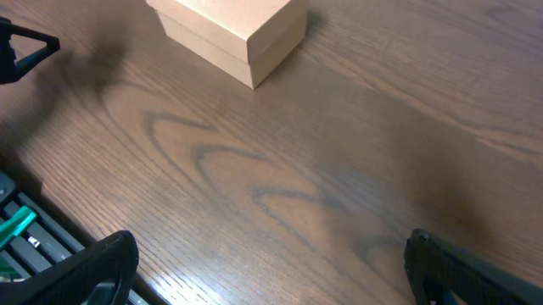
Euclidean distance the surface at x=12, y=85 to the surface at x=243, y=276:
18.3 inches
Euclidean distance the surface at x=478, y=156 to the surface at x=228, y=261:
13.7 inches
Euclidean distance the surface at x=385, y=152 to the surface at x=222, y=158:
8.6 inches
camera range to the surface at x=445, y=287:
3.1 inches
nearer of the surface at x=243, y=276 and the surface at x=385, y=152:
the surface at x=243, y=276
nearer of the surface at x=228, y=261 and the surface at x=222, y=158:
the surface at x=228, y=261
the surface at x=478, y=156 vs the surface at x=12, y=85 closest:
the surface at x=478, y=156
